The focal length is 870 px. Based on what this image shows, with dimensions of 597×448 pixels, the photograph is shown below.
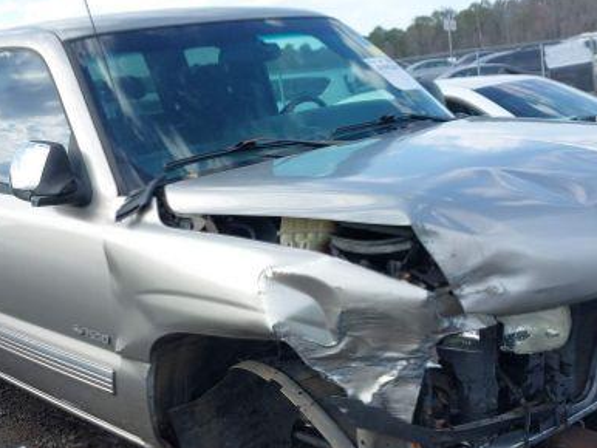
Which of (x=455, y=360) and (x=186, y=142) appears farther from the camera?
(x=186, y=142)

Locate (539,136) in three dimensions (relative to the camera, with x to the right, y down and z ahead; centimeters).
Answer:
(81, -29, 299)

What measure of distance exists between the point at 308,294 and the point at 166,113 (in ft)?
4.09

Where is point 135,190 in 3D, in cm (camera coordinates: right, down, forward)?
(-56, -11, 295)

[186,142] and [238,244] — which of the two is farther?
[186,142]

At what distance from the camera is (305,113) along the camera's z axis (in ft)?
11.5

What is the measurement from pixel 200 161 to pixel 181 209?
0.39 meters

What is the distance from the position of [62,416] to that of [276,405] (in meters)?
1.99

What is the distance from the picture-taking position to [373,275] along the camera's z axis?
7.14 feet

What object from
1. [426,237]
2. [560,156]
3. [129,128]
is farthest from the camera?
[129,128]

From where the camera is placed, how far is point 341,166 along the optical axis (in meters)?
2.69

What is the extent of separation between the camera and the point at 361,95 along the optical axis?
372 centimetres

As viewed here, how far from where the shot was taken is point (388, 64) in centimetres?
407

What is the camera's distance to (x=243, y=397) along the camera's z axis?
3.03 metres

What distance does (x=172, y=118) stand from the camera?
3218mm

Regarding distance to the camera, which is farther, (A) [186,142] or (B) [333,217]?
(A) [186,142]

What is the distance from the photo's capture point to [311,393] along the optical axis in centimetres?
264

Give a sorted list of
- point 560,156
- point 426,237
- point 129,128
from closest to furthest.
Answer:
point 426,237 < point 560,156 < point 129,128

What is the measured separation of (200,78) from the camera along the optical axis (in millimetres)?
3418

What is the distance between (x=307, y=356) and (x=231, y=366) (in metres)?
0.74

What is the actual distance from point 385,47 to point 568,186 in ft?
143

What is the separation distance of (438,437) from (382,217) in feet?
1.93

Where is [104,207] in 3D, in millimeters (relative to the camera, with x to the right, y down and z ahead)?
(-674, -57, 2988)
